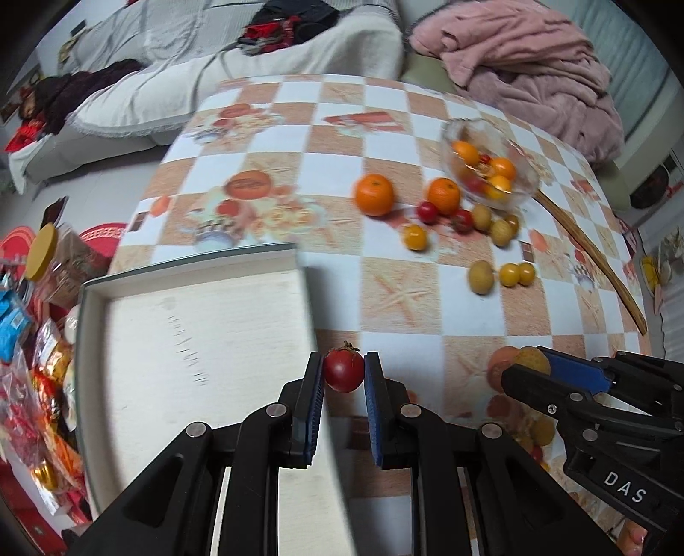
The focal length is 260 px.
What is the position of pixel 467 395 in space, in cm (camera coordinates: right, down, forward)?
(9.8, 8.2, 18.2)

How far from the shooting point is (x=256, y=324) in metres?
0.188

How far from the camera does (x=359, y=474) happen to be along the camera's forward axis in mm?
156

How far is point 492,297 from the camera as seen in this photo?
8.47 inches

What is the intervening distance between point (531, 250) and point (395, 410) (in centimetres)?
26.5

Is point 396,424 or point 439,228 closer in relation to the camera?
point 396,424

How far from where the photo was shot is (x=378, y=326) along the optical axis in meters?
0.198

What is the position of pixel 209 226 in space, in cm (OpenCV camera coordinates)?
(-12.7, -6.2, 22.0)

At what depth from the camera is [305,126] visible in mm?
284

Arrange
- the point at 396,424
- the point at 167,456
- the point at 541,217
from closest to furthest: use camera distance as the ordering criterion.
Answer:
the point at 167,456, the point at 396,424, the point at 541,217

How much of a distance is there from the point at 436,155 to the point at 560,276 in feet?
0.693

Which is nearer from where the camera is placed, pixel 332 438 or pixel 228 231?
pixel 332 438

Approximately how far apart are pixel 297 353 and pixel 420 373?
0.092 meters

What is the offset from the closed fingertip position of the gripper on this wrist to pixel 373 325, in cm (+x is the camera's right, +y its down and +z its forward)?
(2.2, -0.9, 6.8)

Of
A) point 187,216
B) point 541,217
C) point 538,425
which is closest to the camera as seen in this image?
point 538,425

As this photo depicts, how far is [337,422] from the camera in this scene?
170 mm

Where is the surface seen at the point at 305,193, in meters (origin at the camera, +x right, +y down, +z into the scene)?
(-0.037, -0.096, 0.242)

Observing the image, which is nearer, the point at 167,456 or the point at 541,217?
the point at 167,456

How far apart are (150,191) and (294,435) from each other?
0.316 m

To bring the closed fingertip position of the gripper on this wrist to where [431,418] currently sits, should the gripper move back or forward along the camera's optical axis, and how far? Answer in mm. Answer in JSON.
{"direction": "back", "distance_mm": 57}

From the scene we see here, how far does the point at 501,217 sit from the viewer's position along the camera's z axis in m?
0.254

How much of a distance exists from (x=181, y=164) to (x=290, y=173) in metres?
0.148

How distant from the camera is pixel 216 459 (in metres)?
0.063

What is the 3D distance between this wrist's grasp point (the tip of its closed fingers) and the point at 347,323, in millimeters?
68

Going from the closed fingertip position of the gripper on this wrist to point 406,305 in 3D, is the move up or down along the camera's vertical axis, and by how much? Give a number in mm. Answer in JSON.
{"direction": "up", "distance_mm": 24}

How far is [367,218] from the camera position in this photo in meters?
0.235

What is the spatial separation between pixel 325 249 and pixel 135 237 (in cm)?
20.8
